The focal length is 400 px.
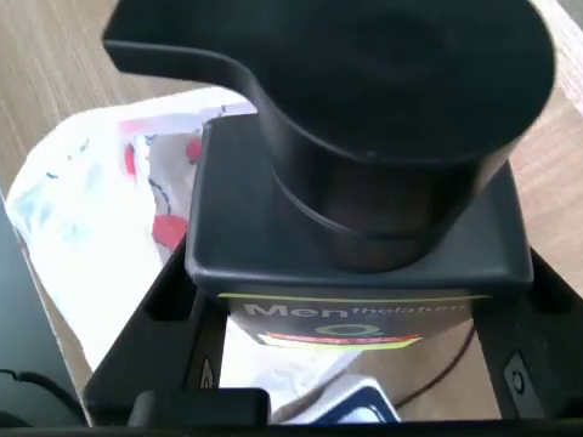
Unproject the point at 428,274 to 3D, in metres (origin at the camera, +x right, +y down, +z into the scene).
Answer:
(0.025, 0.010, 0.073)

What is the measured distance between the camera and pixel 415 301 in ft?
0.263

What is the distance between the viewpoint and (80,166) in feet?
0.815

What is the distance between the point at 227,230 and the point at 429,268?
38 mm

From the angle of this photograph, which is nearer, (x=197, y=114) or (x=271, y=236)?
(x=271, y=236)

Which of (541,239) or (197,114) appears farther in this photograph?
(541,239)

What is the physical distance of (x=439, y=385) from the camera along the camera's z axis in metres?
0.391

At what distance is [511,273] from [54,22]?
552 mm

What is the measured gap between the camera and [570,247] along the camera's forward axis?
1.358 feet

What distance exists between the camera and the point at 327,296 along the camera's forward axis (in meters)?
0.078

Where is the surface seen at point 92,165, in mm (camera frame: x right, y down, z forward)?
(-121, -32, 247)

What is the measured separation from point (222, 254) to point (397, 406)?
14.10 inches

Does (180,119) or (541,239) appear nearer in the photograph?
(180,119)

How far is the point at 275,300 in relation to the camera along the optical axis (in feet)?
0.272

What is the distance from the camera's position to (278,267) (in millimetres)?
74

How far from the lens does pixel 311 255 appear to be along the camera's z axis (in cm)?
7.4

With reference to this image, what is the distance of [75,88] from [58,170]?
23.8cm

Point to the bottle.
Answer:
[358,208]
